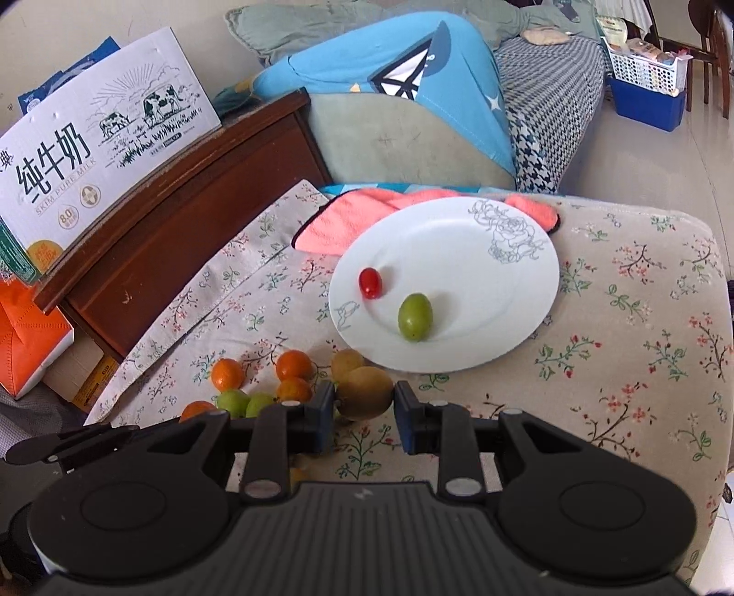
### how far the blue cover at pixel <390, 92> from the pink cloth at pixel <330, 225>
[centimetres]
That's roughly 19.4 centimetres.

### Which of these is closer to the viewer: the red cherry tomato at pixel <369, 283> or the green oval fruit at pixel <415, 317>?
Should be the green oval fruit.

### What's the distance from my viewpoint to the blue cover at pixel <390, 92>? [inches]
The camera is 14.7 inches from the blue cover at pixel <390, 92>.

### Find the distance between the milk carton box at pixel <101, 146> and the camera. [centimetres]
Maybe 31.2 centimetres.

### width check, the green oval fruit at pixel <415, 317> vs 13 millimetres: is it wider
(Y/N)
Y

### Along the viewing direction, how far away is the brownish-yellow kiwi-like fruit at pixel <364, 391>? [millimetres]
Roughly 134 millimetres.

